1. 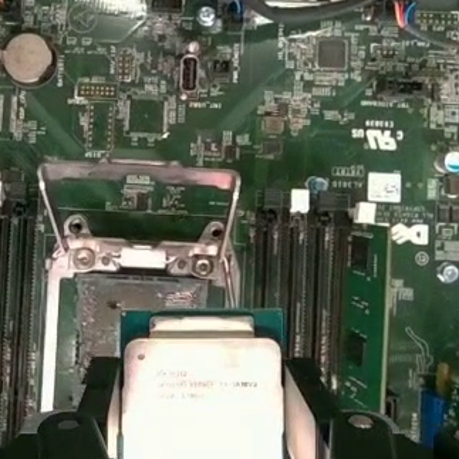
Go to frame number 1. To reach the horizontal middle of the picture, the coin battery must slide right.
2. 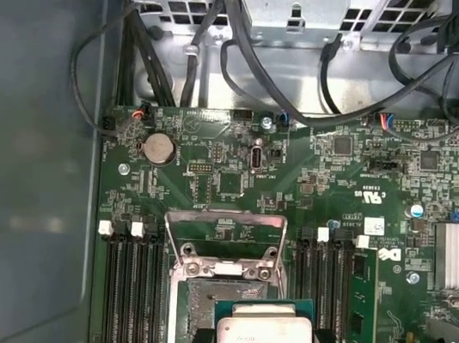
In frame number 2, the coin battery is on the left.
